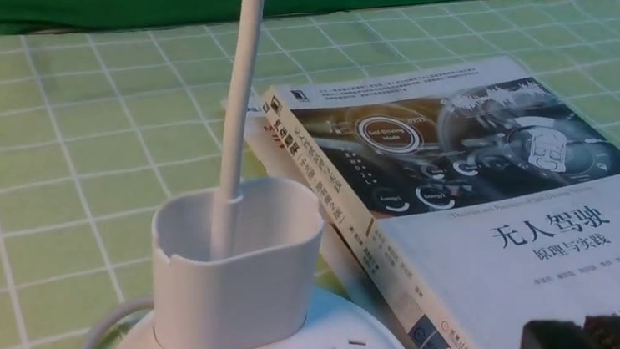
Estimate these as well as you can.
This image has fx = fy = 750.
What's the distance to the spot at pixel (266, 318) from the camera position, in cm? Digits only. 30.9
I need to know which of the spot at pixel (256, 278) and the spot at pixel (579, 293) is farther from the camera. spot at pixel (579, 293)
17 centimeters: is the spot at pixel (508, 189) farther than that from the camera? Yes.
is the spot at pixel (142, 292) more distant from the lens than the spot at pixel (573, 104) No.
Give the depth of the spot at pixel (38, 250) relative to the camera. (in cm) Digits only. 38.9
